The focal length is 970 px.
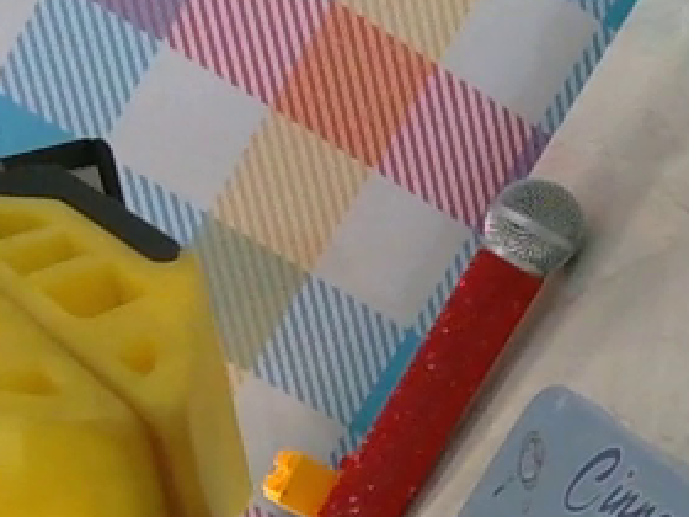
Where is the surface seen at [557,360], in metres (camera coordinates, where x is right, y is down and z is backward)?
(0.103, 0.050, -0.490)

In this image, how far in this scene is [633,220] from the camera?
494 mm

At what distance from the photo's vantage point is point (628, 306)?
458mm

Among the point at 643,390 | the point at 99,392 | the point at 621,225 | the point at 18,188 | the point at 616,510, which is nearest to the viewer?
the point at 99,392

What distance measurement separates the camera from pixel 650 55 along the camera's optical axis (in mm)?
576

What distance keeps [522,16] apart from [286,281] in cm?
25.3

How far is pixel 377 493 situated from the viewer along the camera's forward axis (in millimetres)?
535

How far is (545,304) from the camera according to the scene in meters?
0.529

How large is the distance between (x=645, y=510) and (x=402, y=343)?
47.6 centimetres

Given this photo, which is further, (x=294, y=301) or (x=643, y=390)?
(x=294, y=301)

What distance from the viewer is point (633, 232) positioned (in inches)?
19.22

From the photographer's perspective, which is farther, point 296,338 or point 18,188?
point 296,338

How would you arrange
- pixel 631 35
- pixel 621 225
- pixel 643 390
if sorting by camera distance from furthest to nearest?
pixel 631 35
pixel 621 225
pixel 643 390

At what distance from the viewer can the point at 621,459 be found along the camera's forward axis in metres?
0.272

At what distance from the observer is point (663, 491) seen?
252 mm

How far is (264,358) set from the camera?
71.2 cm

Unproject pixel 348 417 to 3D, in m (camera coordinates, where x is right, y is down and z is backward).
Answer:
(0.002, 0.119, -0.732)

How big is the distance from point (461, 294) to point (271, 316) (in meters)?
0.216

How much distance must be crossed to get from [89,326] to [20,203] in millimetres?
35

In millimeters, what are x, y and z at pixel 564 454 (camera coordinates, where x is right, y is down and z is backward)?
(65, 58, -297)

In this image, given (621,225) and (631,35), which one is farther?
(631,35)

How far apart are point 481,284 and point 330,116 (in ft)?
0.720

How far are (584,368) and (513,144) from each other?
286mm
